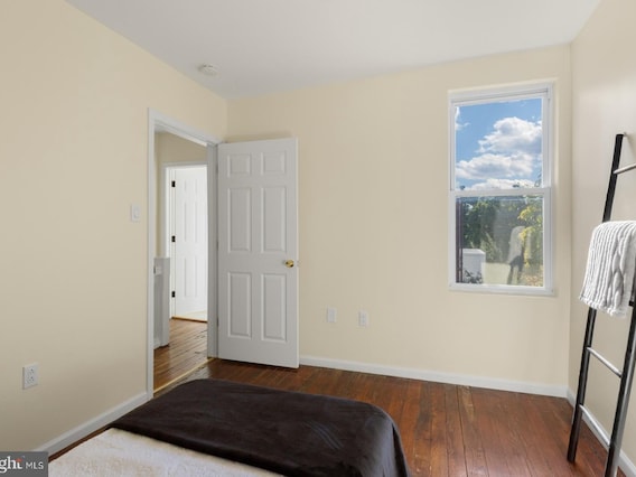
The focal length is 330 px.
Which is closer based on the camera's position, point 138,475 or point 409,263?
point 138,475

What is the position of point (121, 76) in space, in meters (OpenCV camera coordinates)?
(-1.33, -1.10, 2.31)

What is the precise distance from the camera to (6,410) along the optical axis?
1.71 meters

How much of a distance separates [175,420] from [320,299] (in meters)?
1.89

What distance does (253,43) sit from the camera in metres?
2.38

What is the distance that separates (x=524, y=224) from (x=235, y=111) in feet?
9.30

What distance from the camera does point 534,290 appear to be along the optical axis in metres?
2.48

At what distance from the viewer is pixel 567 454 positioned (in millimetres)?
1750

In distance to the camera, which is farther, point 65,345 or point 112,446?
point 65,345

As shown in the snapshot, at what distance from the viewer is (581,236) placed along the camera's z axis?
7.06 ft

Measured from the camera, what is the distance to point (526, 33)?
221 cm

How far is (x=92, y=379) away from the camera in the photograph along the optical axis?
2.12 meters

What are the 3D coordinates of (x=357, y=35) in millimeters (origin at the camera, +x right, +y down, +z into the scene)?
(276, -1390, 2261)

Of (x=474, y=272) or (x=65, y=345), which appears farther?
(x=474, y=272)

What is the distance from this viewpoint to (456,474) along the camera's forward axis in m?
1.67

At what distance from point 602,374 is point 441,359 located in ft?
3.47

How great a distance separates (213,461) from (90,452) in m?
0.41

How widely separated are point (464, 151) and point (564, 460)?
2149mm

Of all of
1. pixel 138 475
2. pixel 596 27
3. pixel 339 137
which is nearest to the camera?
pixel 138 475

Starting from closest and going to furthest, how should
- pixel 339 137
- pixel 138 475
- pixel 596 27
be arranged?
pixel 138 475
pixel 596 27
pixel 339 137

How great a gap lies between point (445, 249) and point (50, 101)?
9.10 feet

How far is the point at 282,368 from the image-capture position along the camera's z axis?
9.98 feet

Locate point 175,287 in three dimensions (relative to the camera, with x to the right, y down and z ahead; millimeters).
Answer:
(-2097, 720, 4976)
